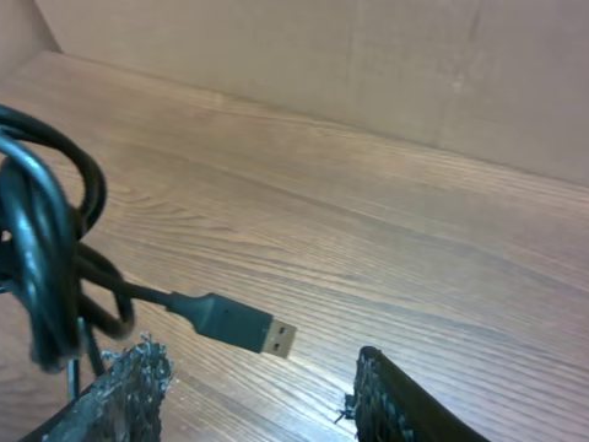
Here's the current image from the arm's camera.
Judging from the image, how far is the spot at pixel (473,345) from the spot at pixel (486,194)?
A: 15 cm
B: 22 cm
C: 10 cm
B
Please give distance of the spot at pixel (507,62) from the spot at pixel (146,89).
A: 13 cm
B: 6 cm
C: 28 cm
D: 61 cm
D
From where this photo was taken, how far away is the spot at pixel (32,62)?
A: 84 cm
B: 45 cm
A
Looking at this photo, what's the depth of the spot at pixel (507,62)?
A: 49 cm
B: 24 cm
A
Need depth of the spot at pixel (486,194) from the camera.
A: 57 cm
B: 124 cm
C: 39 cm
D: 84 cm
A
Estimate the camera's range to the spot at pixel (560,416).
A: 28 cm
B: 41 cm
B
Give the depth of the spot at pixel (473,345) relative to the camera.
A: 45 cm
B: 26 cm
A
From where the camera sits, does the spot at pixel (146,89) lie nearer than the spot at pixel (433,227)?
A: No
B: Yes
A
